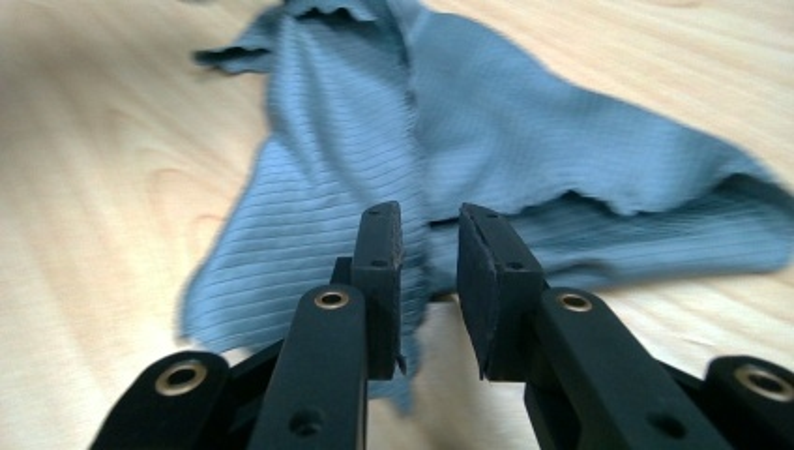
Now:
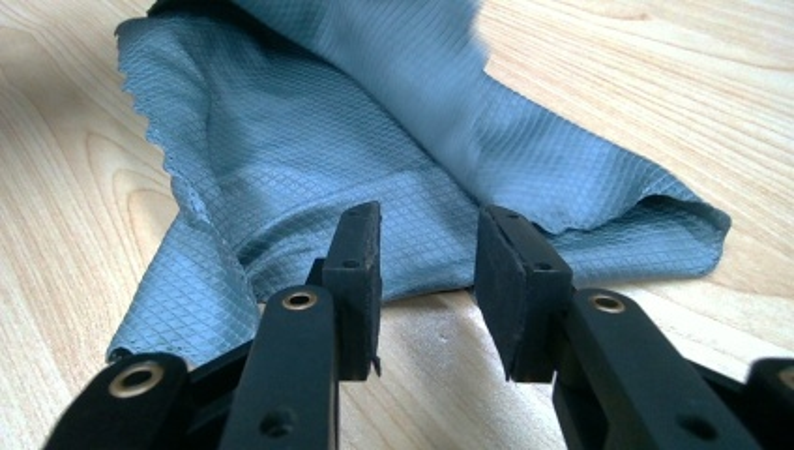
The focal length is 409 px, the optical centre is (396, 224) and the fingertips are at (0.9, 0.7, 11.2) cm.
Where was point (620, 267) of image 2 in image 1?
[686, 261]
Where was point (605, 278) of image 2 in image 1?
[668, 274]
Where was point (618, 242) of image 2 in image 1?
[683, 234]
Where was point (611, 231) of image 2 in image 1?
[675, 224]
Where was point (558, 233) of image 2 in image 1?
[629, 216]
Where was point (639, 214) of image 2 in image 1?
[707, 203]
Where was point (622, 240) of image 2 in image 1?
[687, 232]
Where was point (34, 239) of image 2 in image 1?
[55, 217]
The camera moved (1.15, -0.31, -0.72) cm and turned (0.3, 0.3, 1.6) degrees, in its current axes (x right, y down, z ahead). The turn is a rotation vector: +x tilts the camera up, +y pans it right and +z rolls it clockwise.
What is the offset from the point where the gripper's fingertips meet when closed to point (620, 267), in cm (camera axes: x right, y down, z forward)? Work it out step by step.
Match in image 1: (686, 261)
Lens distortion: small
Corrected for the turn = (686, 261) rotated by (-0.3, -0.3, -1.6) degrees = (684, 255)
Parallax in x = 684 − 620 = 64 px
Pixels from centre = 684 − 396 = 288 px
Depth = (focal length × move right − pixels from centre × move ahead) ÷ parallax = (409 × 1.15 − 288 × (-0.72)) ÷ 64 = (470.35 − (-207.36)) ÷ 64 = 677.71 ÷ 64 = 10.6 cm
Right of the camera = (x − centre x) × depth ÷ focal length = (620 − 396) × 10.6 ÷ 409 = 5.8 cm
Down from the camera = (y − centre y) × depth ÷ focal length = (267 − 224) × 10.6 ÷ 409 = 1.1 cm
Offset = (right, down, depth) − fingertips = (5.8, 1.1, 10.6) − (0.9, 0.7, 11.2) = (4.9, 0.4, -0.6) cm
Would closing now pinch that exact spot? maybe
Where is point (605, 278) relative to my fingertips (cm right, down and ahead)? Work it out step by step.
Match in image 1: (668, 274)
Lens distortion: small
Corrected for the turn = (668, 274) rotated by (-0.3, -0.3, -1.6) degrees = (666, 268)
Parallax in x = 666 − 605 = 61 px
Pixels from centre = 666 − 396 = 270 px
Depth = (focal length × move right − pixels from centre × move ahead) ÷ parallax = (409 × 1.15 − 270 × (-0.72)) ÷ 61 = (470.35 − (-194.4)) ÷ 61 = 664.75 ÷ 61 = 10.9 cm
Right of the camera = (x − centre x) × depth ÷ focal length = (605 − 396) × 10.9 ÷ 409 = 5.6 cm
Down from the camera = (y − centre y) × depth ÷ focal length = (278 − 224) × 10.9 ÷ 409 = 1.4 cm
Offset = (right, down, depth) − fingertips = (5.6, 1.4, 10.9) − (0.9, 0.7, 11.2) = (4.7, 0.7, -0.3) cm
Would closing now pinch that exact spot? maybe
